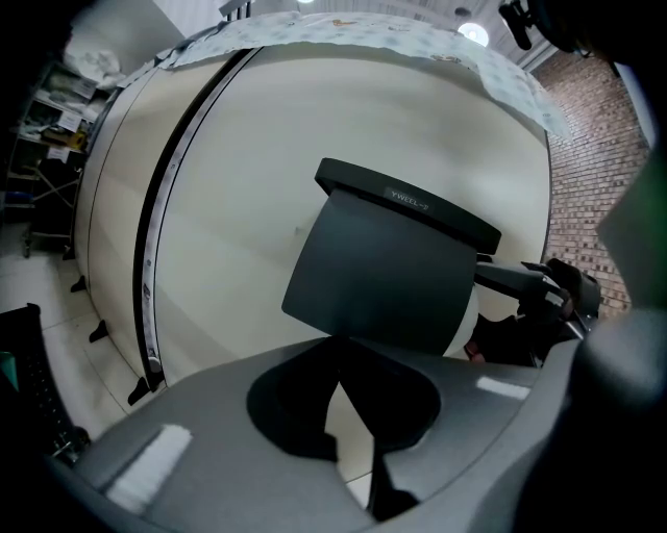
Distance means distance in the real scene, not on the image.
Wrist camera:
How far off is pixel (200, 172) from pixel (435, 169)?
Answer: roughly 482 mm
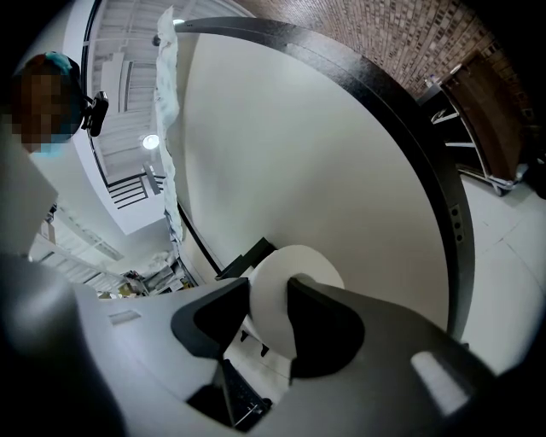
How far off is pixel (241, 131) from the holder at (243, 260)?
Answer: roughly 187 mm
